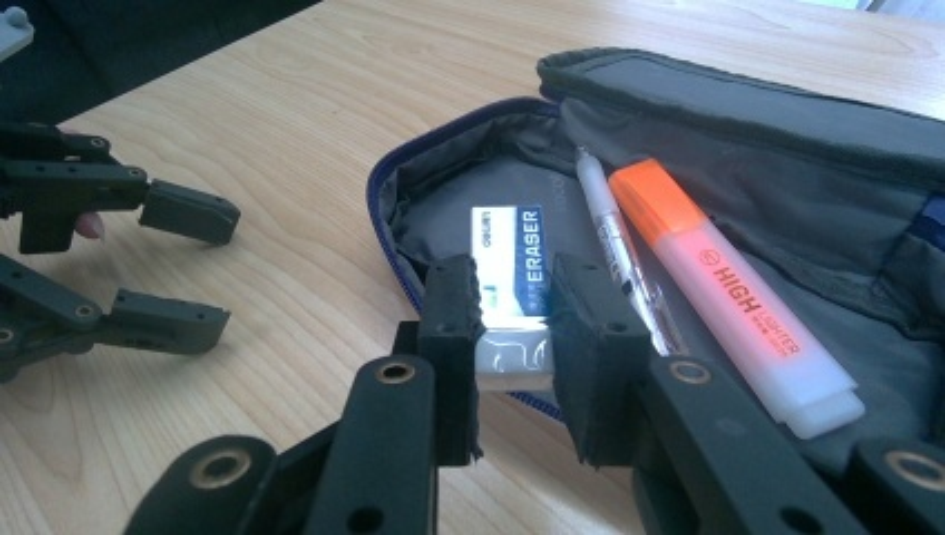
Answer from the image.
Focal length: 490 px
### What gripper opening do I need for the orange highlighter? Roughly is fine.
Around 26 millimeters.

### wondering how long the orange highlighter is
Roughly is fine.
Around 120 millimeters.

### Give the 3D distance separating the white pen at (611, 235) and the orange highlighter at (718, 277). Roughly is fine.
Around 41 millimeters.

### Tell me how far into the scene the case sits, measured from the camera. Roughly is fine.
Around 196 millimeters.

